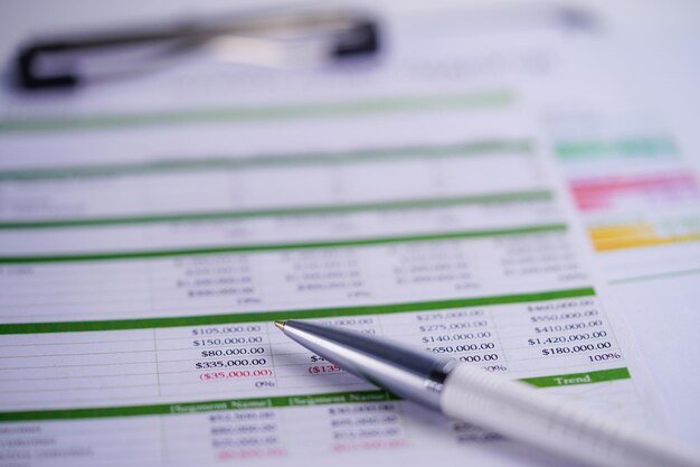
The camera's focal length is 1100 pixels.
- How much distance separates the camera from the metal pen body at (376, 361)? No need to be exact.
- The camera is 19 cm from the metal pen body at (376, 361).
